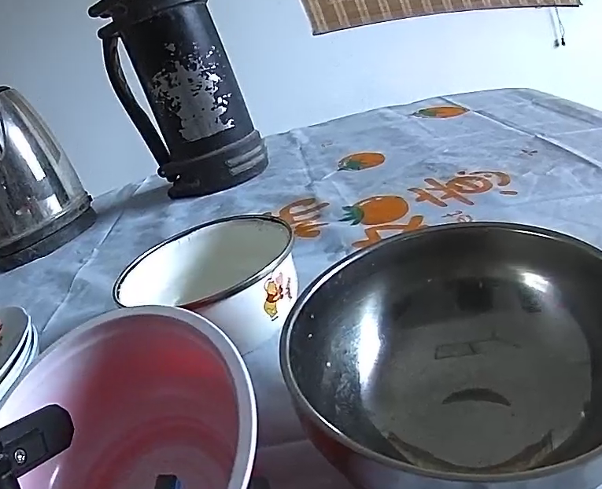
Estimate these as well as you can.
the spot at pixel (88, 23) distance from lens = 160.3 cm
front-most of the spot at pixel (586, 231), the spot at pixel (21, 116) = the spot at pixel (586, 231)
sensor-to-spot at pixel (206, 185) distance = 56.0 cm
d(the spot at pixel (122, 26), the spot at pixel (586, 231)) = 49.4 cm
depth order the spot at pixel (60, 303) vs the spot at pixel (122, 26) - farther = the spot at pixel (122, 26)
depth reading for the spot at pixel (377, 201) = 40.7 cm
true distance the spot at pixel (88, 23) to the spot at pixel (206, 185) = 147.6 cm
